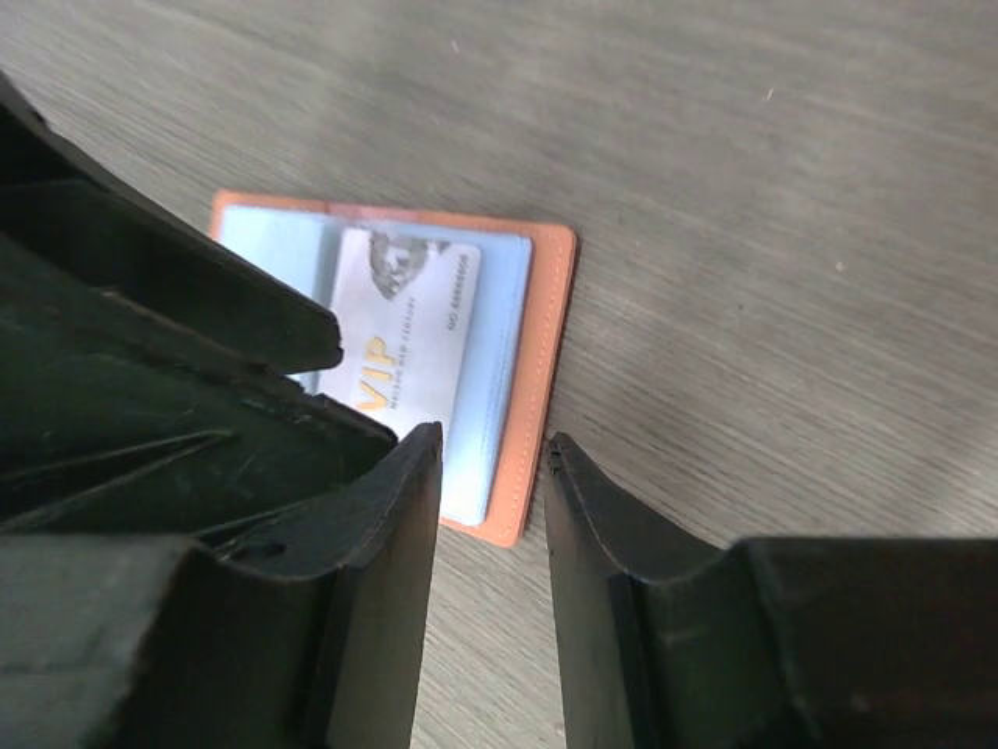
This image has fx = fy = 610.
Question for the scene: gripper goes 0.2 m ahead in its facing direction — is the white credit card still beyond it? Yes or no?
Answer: no
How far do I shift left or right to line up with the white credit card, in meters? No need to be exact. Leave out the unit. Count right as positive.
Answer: -0.03
